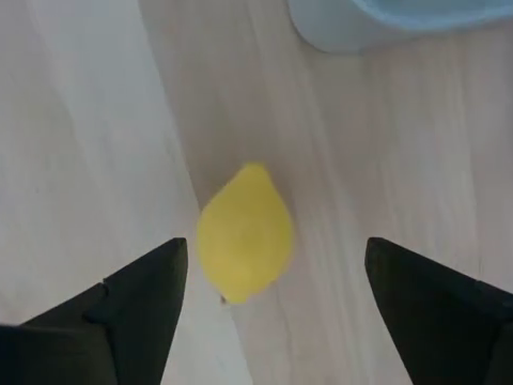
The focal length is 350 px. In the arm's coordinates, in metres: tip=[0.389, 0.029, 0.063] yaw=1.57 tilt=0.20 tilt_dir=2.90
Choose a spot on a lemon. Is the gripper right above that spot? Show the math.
Lemon: pixel (245, 232)
Spot straight below the gripper: (270, 231)
Offset right in the image: about -0.010 m
Offset up in the image: about 0.000 m
Image right, in the arm's axes = (cos(yaw), sin(yaw)) = (cos(1.57), sin(1.57)) = (0.001, 1.000)
Image up, in the arm's axes = (-sin(yaw), cos(yaw)) = (-1.000, 0.001)
Move = offset right * image right + offset up * image up = -0.010 * (0.001, 1.000) + 0.000 * (-1.000, 0.001) = (0.000, -0.010) m
Target = tip + move = (0.389, 0.029) + (0.000, -0.010) = (0.389, 0.019) m
Distance to move = sqrt(0.000^2 + (-0.010)^2) = 0.010 m
Lined up (within 0.02 m)? 0.010 < 0.02, so yes
